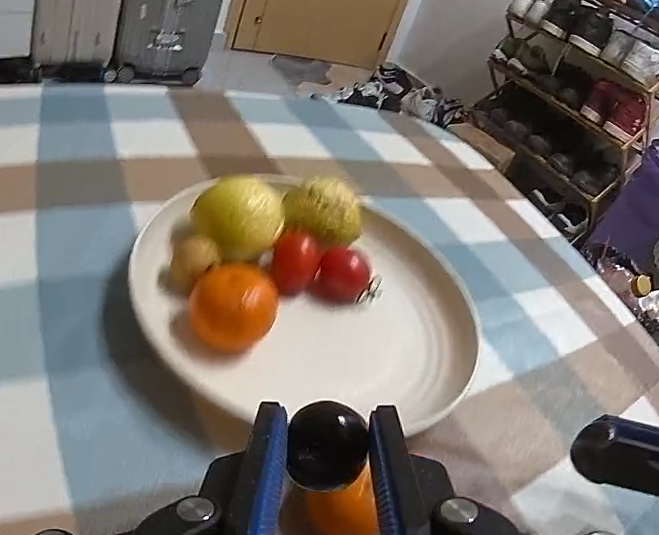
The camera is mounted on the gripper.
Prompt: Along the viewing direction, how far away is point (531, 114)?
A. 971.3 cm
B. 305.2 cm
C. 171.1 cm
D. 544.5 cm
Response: C.

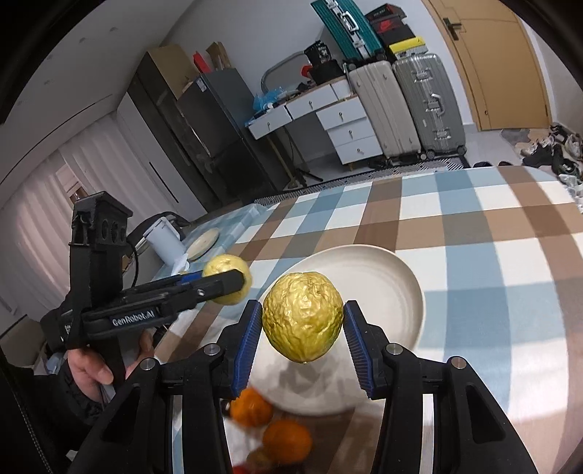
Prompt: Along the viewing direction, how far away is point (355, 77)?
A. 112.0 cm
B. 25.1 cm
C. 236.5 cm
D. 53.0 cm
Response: A.

